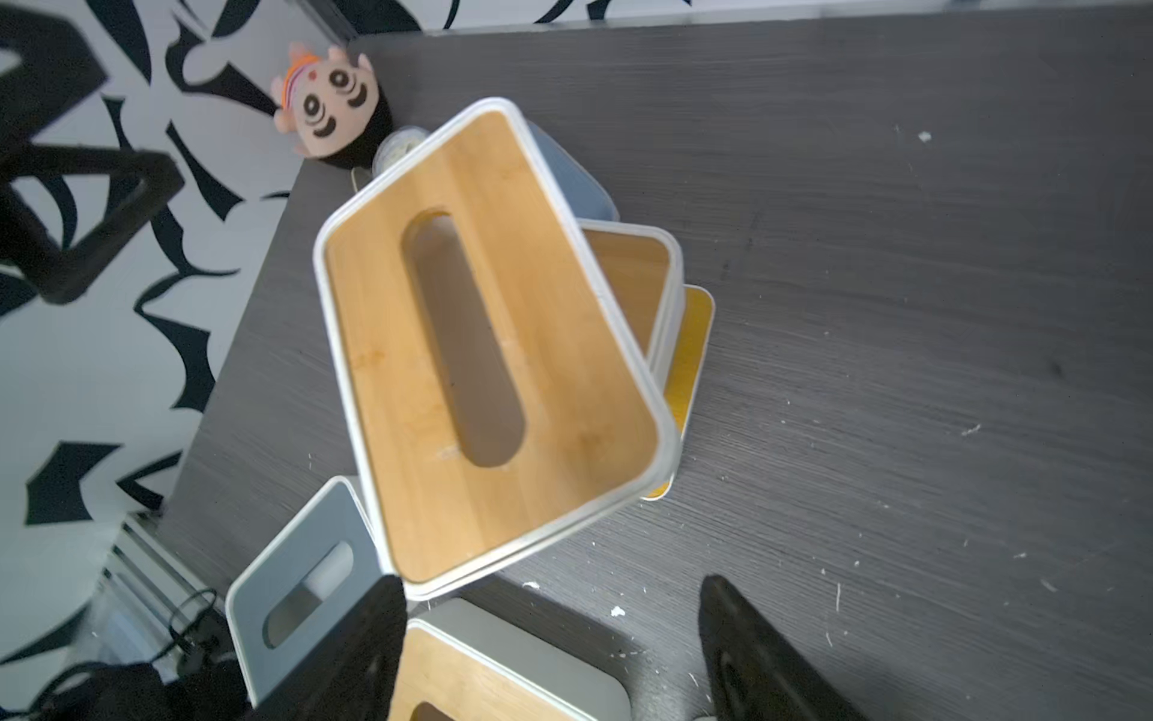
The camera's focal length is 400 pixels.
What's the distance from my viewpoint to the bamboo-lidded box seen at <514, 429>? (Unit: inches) The depth is 6.1 in.
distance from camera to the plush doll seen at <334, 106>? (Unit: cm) Looks like 45.0 cm.
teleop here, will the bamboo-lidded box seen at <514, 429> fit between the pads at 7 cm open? No
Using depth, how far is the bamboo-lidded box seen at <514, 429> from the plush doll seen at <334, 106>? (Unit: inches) Approximately 18.7 in.
